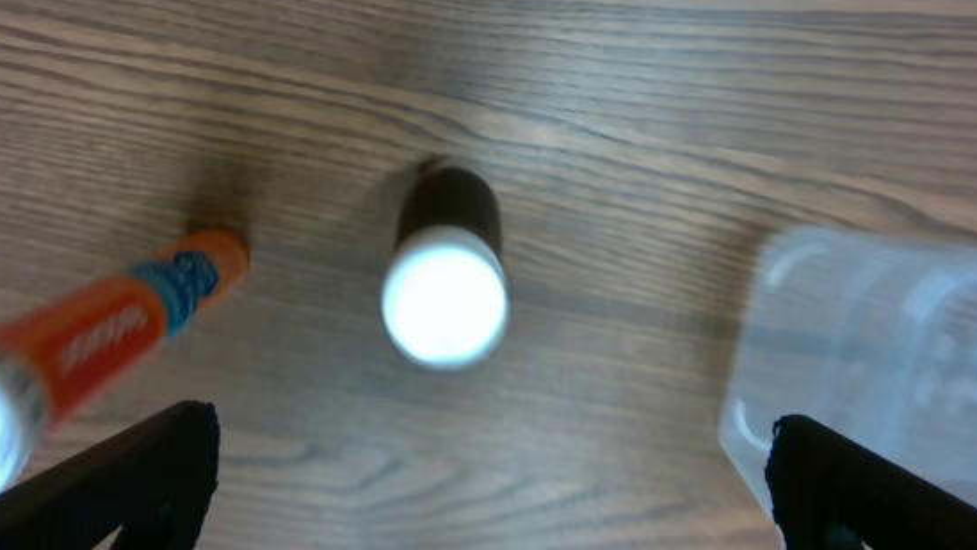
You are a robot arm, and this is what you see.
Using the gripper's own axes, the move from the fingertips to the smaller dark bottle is one centimetre left, zero centimetres up and four centimetres forward.
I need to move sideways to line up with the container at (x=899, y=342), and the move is nineteen centimetres right.
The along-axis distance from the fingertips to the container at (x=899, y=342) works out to fourteen centimetres.
